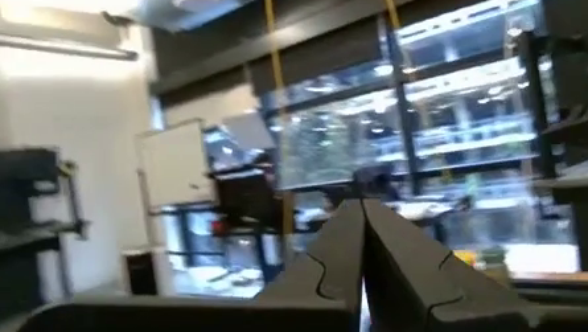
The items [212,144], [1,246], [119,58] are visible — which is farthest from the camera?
[119,58]

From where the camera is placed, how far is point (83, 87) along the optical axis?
14.306 ft

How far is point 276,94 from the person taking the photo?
410.1 cm

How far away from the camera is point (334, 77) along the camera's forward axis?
376.0cm

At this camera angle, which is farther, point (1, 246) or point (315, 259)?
point (1, 246)

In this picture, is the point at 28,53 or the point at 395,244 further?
the point at 28,53

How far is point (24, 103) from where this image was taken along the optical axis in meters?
3.977

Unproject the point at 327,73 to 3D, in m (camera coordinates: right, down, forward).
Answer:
(0.297, -0.830, 3.793)

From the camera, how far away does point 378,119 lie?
360.5 cm

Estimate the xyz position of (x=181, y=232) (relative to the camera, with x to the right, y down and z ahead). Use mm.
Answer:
(-1209, 709, 4712)

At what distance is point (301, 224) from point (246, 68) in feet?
7.374

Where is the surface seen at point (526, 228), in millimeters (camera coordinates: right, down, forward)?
(1743, 465, 3153)

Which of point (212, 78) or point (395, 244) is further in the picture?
point (212, 78)

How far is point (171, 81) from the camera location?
4.706 meters

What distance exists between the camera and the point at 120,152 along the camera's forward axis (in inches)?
181.25

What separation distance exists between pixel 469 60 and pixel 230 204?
6.863ft

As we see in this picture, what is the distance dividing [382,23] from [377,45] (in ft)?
0.620

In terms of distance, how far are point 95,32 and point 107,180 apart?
1.534 m

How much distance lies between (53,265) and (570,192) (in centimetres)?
334.4

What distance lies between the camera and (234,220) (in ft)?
8.708

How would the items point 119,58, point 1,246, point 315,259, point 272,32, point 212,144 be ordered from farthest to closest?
point 119,58 > point 212,144 > point 272,32 > point 1,246 > point 315,259

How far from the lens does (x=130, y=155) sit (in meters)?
4.674

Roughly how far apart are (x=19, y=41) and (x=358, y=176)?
3.266m
